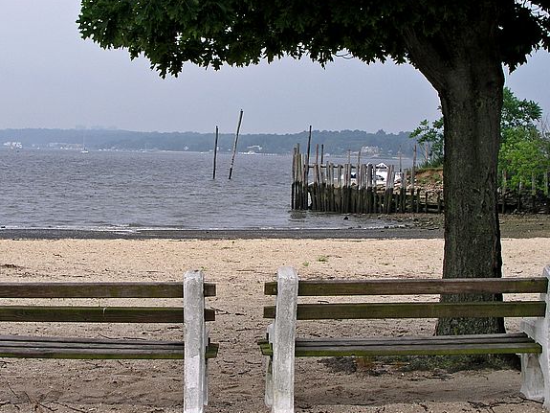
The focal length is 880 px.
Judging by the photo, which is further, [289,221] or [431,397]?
[289,221]

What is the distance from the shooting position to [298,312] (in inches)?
236

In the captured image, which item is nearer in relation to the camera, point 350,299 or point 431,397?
point 431,397

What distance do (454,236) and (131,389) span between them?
9.88 feet

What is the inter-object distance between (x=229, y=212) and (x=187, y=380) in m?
37.9

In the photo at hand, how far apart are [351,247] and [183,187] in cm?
5026

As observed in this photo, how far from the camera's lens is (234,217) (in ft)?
132

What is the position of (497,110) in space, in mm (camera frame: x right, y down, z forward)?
(1885, -809, 7484)

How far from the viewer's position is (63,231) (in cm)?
3082

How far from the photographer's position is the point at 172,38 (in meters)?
7.30

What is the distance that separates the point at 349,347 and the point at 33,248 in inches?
592

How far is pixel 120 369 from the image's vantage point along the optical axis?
7898mm

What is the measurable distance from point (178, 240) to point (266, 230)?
8.92 meters

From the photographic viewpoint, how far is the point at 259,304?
464 inches

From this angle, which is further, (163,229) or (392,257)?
(163,229)

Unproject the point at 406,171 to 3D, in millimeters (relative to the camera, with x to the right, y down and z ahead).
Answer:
(6350, -1713, 42777)

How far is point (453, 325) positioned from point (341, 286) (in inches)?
92.1

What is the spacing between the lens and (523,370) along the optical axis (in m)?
6.57

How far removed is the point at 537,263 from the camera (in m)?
16.5

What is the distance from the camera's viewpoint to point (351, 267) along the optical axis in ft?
51.9

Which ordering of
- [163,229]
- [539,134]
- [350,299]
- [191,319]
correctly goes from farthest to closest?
[539,134], [163,229], [350,299], [191,319]

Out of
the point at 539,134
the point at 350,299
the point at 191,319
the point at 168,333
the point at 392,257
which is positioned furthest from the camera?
the point at 539,134

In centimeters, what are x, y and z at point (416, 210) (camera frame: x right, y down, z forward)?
(651, 18, 4060)
